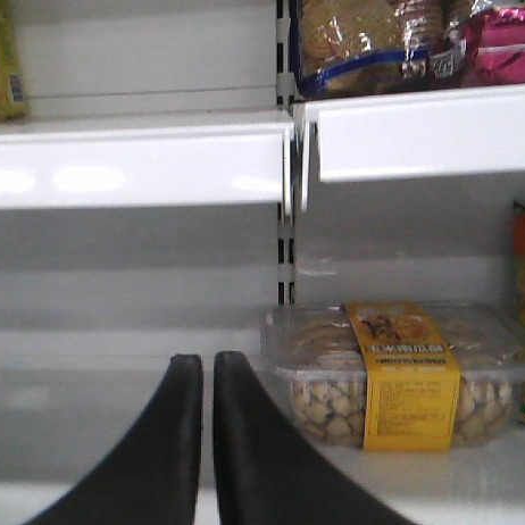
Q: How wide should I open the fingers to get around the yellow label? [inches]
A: approximately 2.8 inches
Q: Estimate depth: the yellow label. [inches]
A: approximately 17.9 inches
